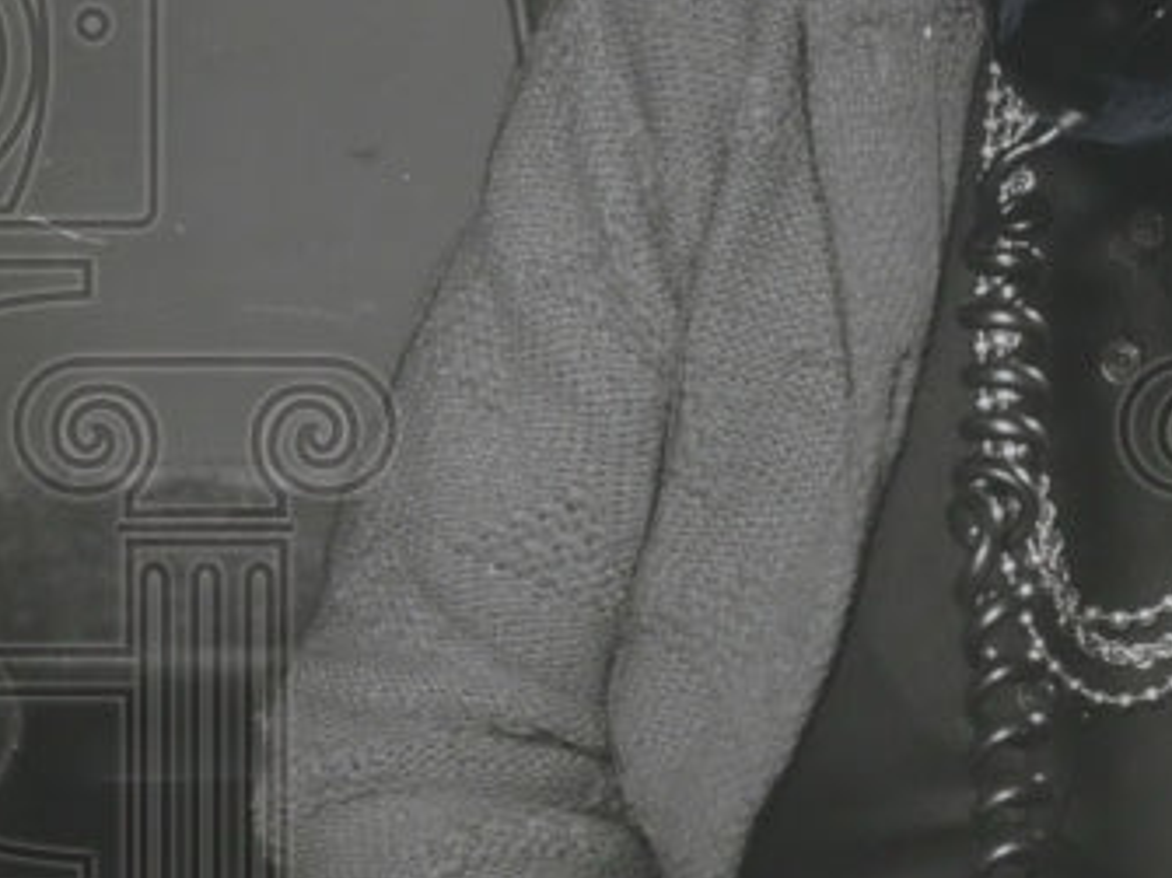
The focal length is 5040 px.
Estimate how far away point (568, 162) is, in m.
1.14
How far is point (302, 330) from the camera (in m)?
1.14
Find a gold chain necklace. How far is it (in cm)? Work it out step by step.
Location: (1044, 568)
Endpoints: (988, 64), (1135, 701)
Size in the image = sqrt((1135 - 988)**2 + (701 - 64)**2) = 654 px
Physical size ~ 14.7 cm
Distance = focal length * physical size / size in the image = 5040 * 14.7 / 654 = 113.3 cm
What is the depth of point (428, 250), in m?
1.14
